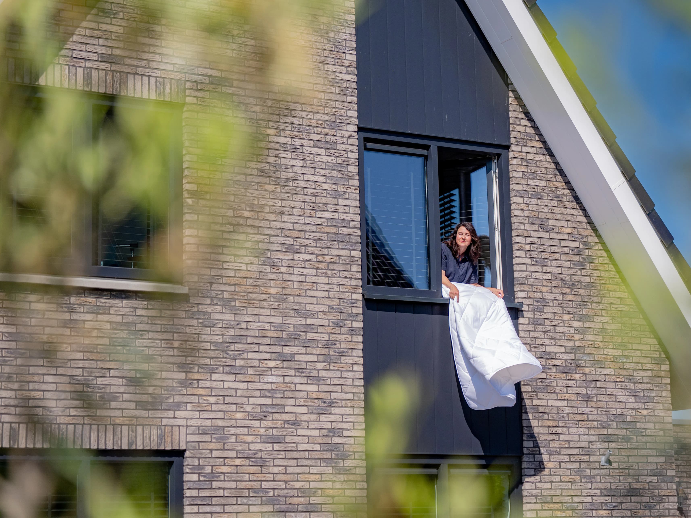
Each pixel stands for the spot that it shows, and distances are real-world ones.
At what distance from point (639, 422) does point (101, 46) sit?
7423mm

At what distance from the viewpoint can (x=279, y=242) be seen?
17969mm

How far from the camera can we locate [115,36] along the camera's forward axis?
11.1 meters

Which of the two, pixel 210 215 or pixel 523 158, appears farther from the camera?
pixel 523 158

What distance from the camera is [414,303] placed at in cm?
1909

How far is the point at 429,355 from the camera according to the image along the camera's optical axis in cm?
1898

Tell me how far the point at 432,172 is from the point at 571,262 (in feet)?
6.63

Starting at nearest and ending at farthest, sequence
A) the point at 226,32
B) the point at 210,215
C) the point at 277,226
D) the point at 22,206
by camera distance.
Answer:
the point at 226,32 → the point at 210,215 → the point at 22,206 → the point at 277,226

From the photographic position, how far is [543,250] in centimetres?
2061

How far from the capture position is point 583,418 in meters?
20.1

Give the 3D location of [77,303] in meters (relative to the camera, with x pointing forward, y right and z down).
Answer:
(16.09, -2.25, 0.38)

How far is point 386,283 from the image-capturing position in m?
19.3

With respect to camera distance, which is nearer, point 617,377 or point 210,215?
point 210,215

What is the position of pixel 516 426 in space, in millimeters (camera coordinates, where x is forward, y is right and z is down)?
(19625, 1756, 1716)

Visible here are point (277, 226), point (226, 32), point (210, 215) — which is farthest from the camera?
point (277, 226)

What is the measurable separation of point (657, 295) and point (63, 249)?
8.08 metres

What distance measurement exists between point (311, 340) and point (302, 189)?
1537 mm

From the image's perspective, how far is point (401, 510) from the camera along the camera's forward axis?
18703 millimetres

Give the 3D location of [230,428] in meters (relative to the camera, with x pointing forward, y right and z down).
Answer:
(16.77, -1.01, 1.48)

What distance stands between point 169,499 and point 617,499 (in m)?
5.92

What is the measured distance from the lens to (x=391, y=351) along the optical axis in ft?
61.3

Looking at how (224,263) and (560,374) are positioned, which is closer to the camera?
(224,263)

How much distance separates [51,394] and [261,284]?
9.30ft
